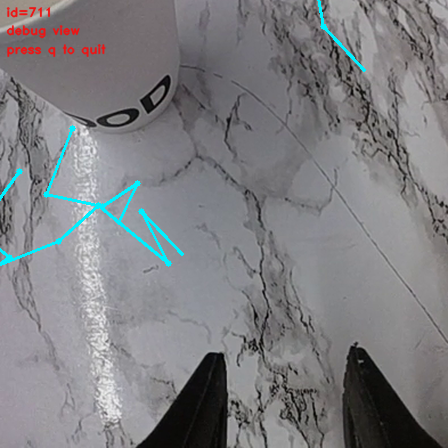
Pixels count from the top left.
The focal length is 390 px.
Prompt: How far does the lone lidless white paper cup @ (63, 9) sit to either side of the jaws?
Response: It comes to 2 in left.

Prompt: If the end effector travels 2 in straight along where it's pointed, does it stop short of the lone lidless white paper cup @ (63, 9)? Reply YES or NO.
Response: NO

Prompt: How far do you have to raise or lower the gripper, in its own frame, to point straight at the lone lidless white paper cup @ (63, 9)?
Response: Approximately 3 in up.

